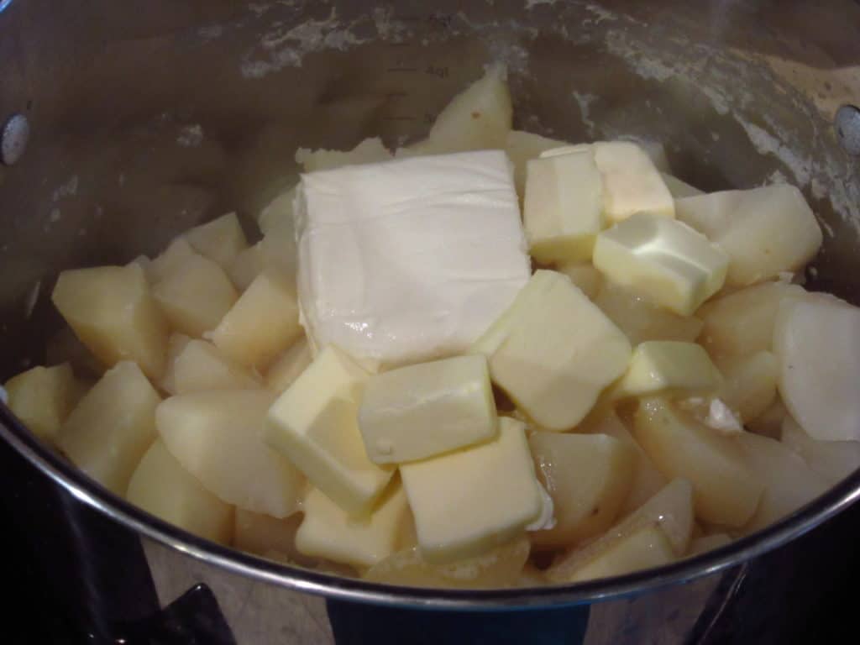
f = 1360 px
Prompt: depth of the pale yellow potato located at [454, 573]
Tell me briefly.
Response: Somewhere near 33.0 centimetres.

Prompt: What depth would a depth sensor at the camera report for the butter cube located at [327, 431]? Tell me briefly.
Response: Somewhere near 35.2 centimetres.

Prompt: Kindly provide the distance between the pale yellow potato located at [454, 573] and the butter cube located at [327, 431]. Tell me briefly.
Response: Best guess: 5.1 centimetres.

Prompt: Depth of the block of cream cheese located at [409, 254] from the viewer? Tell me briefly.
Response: 39.6 centimetres from the camera.

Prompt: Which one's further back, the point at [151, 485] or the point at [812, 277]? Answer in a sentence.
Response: The point at [812, 277] sits farther back.

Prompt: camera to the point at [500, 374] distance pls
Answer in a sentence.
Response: The point at [500, 374] sits about 37.1 centimetres away.

